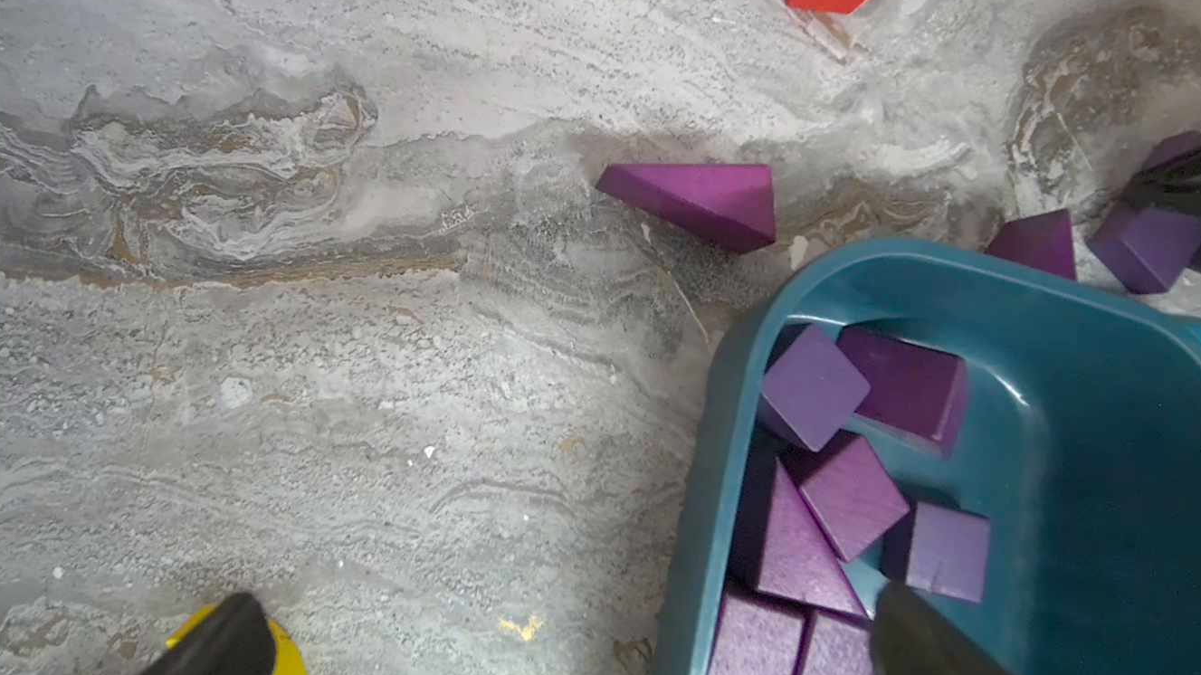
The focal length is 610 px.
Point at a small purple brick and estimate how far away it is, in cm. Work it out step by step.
Location: (811, 387)
Edge pixels: (774, 431), (844, 353)
Apparent size = sqrt((844 - 774)^2 + (431 - 353)^2) = 105 px
Physical size: about 3.4 cm
Depth = focal length * physical size / apparent size = 610 * 3.4 / 105 = 19.8 cm
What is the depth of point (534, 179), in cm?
23.0
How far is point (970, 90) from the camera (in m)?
0.255
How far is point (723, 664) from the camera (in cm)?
19.0
